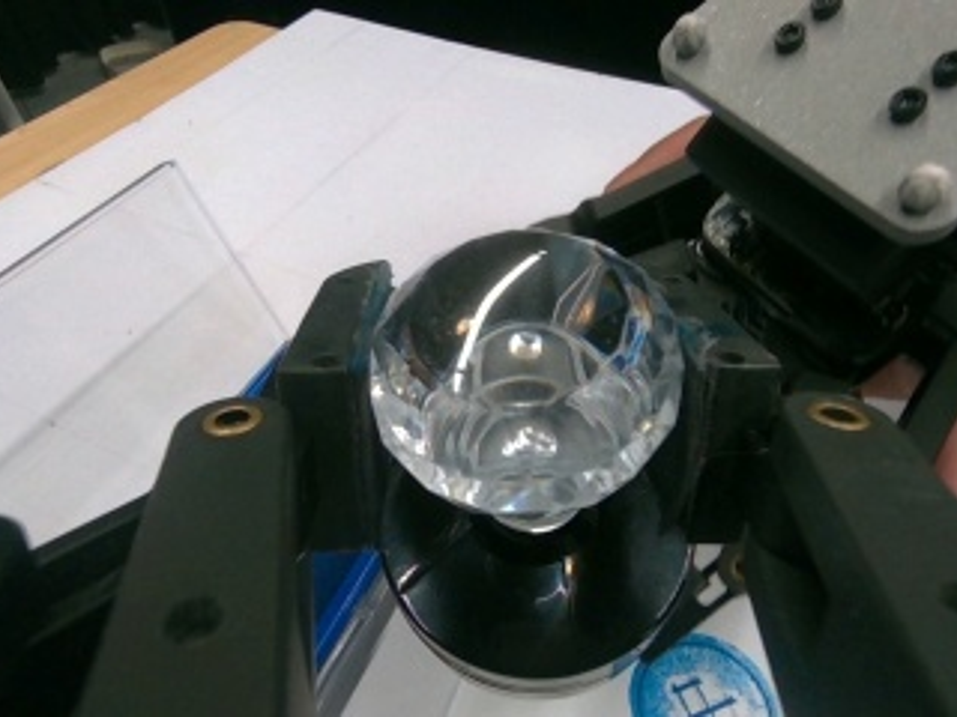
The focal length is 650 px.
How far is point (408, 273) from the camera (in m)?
0.322
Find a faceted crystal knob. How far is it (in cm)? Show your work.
Pixel: (527, 351)
Edges: (425, 273), (628, 475)
Size in pixels = sqrt((628 - 425)^2 + (475 - 273)^2) = 286 px
Physical size: about 4.1 cm
Distance from the camera = focal length * physical size / size in pixels = 650 * 4.1 / 286 = 9.3 cm
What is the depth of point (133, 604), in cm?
5.3
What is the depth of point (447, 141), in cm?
40.7
